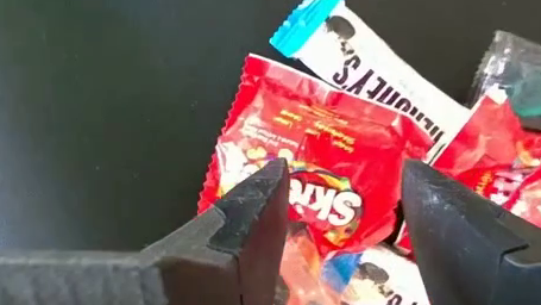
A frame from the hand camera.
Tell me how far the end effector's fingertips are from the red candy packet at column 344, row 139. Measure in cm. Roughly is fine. 4 centimeters
